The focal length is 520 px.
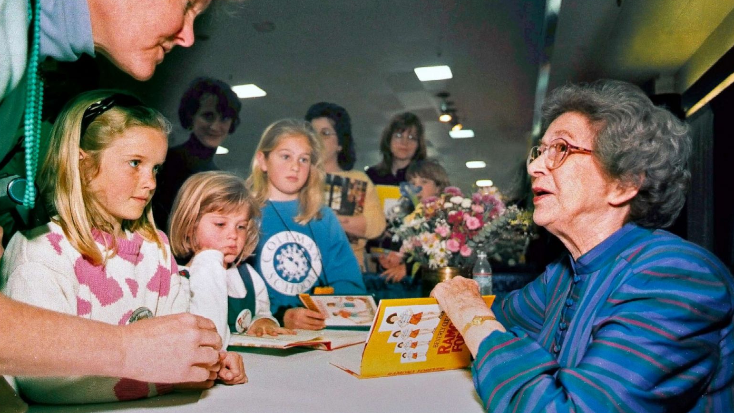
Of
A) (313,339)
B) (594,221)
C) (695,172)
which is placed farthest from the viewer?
(695,172)

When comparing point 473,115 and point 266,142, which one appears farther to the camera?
point 473,115

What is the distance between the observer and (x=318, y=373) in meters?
1.42

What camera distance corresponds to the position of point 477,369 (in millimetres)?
1071

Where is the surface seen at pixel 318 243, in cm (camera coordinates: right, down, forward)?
(-21, 16, 222)

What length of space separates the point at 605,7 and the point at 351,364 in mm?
2103

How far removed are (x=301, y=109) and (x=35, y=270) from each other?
1308 millimetres

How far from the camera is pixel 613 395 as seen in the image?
0.87 metres

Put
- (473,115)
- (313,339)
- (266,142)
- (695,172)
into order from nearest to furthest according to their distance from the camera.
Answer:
(313,339), (266,142), (473,115), (695,172)

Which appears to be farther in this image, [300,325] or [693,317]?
[300,325]

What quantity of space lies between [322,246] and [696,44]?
7.31 feet

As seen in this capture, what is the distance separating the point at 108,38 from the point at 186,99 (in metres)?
0.71

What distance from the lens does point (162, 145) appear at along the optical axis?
1469 millimetres

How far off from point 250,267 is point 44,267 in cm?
86

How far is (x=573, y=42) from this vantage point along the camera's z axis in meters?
2.67

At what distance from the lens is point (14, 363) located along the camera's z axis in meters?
0.76

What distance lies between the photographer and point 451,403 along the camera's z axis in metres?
1.18

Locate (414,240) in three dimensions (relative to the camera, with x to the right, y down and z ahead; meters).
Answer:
(0.22, 0.16, 2.38)

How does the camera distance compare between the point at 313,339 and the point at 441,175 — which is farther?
the point at 441,175

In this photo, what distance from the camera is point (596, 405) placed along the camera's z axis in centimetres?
88

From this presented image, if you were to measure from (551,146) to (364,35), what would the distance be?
124 cm

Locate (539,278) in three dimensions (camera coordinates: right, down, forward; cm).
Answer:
(54, 22, 161)

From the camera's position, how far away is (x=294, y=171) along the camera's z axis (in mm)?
2195
